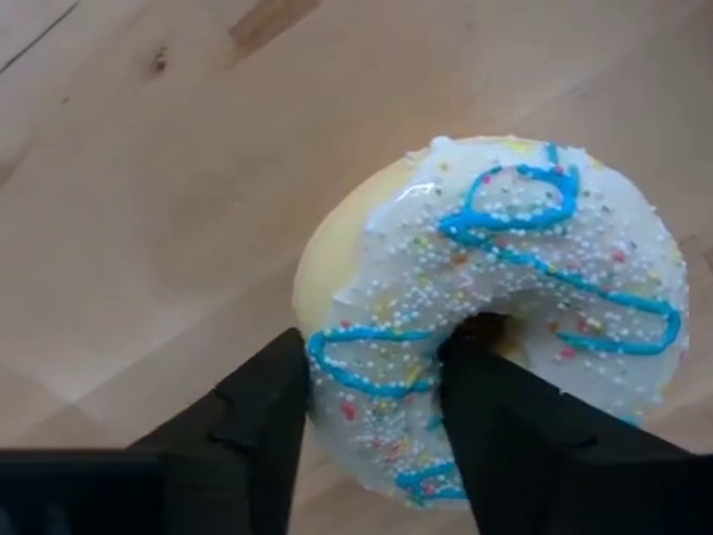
the surface at (366, 302) observed depth = 82 millimetres
camera-to-white-iced donut near (511, 283) distance = 82 millimetres
distance between the surface at (473, 220) and the white-iced donut near (511, 283) = 13 millimetres
the surface at (410, 397) depth (from camera) = 90 millimetres
camera range to the surface at (484, 501) = 81 millimetres
3D dist the surface at (391, 454) to the surface at (484, 501) = 19 millimetres
depth of the surface at (61, 202) = 123 millimetres
range to the surface at (664, 311) = 86 millimetres
